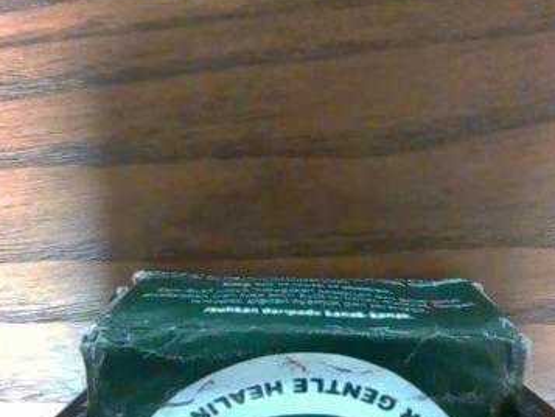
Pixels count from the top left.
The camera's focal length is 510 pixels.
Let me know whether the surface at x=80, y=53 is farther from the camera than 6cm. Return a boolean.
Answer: True
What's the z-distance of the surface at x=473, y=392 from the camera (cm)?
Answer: It's about 6.9cm away.
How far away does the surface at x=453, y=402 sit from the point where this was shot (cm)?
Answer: I'd estimate 6.9cm.
